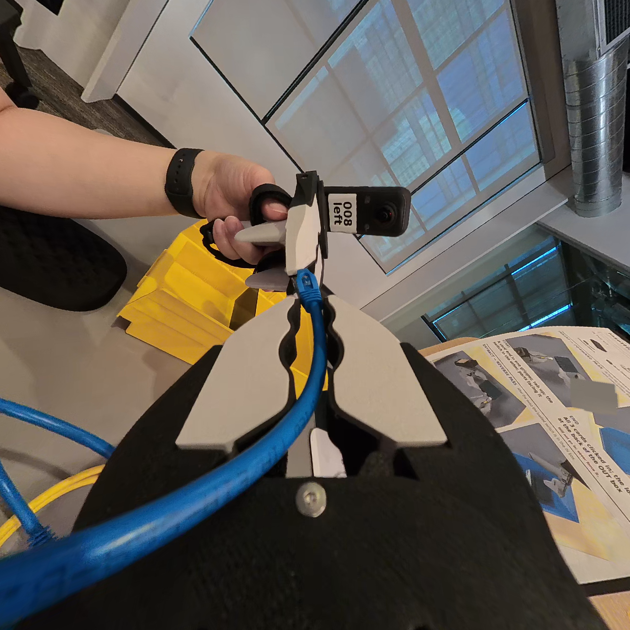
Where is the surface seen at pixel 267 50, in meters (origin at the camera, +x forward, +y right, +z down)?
(2.083, -0.376, -2.089)

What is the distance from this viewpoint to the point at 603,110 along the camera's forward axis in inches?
77.09

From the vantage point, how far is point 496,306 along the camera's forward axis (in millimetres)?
4404

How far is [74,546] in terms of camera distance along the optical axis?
4.2 centimetres

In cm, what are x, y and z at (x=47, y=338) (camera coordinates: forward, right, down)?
(26.2, -26.5, 2.3)

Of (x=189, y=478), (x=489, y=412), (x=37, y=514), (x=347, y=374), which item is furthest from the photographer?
(x=489, y=412)

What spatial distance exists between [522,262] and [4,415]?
496.1 cm

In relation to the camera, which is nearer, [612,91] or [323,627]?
[323,627]

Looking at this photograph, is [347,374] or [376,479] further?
[347,374]

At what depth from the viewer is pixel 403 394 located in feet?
0.250

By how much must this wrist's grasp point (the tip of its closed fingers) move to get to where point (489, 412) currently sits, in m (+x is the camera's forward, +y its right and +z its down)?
(0.221, 0.242, 0.142)

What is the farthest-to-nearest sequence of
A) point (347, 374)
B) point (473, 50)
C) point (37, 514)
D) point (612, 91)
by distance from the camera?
1. point (473, 50)
2. point (612, 91)
3. point (37, 514)
4. point (347, 374)

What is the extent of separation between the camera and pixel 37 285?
0.875 ft

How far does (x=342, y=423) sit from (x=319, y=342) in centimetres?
4.5

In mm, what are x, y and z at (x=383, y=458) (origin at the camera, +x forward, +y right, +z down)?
(60, 16, 33)

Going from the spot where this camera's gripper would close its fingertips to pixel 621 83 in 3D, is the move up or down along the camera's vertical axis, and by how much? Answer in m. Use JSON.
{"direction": "up", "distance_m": 1.614}

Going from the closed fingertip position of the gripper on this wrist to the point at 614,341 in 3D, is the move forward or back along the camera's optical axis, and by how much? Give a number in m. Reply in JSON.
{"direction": "forward", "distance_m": 0.286}

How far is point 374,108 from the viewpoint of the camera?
2437mm

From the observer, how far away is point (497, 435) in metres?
0.066

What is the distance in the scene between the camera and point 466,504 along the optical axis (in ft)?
0.171

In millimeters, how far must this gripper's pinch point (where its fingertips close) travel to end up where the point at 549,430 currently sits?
378

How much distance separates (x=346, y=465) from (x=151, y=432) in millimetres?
498

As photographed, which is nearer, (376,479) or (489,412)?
(376,479)

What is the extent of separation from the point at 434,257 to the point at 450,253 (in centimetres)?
18.9

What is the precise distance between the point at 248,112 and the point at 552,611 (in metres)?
2.930

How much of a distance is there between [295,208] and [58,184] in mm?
259

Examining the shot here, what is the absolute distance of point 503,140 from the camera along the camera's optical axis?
275.8 centimetres
